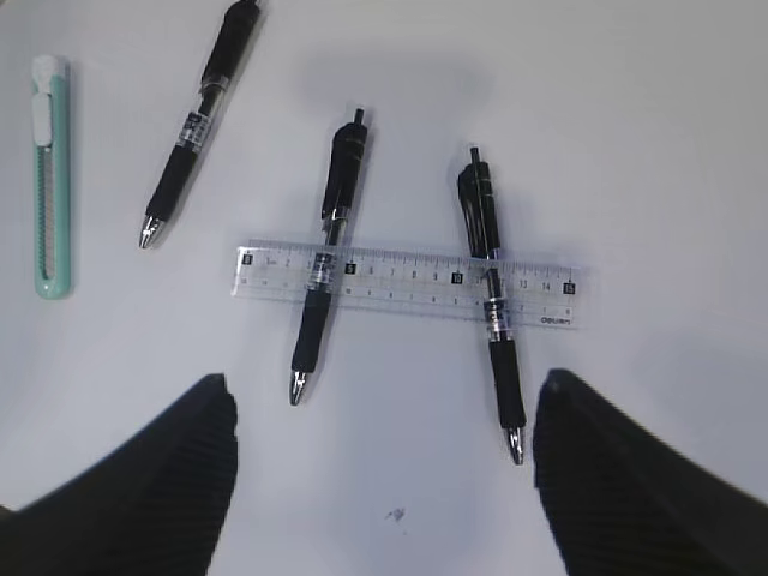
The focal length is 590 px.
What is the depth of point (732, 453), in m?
0.256
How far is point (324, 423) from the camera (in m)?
0.275
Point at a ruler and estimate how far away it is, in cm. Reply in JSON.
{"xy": [409, 285], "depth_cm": 27.2}
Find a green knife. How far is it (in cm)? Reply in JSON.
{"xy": [52, 173], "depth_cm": 30.2}
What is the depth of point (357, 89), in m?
0.303
